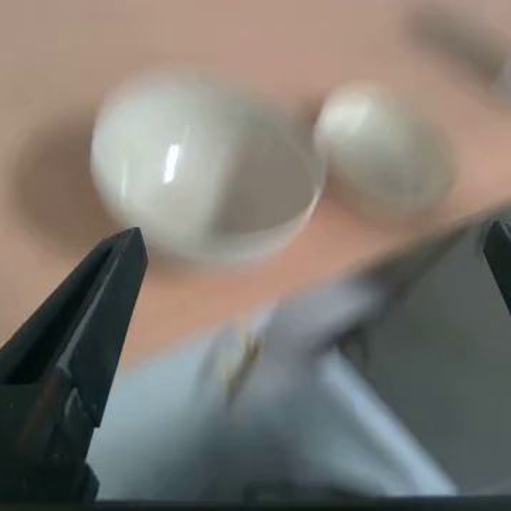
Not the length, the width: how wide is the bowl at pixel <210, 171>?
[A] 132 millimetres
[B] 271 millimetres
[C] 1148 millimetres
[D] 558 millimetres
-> [A]
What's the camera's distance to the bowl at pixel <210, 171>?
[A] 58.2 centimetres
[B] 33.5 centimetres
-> [B]
